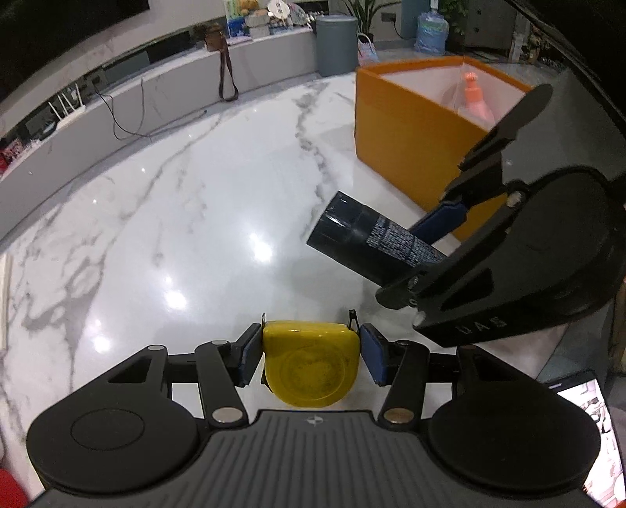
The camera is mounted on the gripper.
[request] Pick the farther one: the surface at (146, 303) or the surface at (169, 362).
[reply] the surface at (146, 303)
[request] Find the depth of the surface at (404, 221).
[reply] 27.6 centimeters
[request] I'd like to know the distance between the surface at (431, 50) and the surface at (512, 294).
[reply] 274.1 centimeters
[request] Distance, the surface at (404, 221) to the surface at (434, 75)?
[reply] 21.8 centimeters
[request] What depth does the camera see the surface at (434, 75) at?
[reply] 30.6 centimeters
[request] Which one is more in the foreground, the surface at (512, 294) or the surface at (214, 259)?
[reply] the surface at (512, 294)
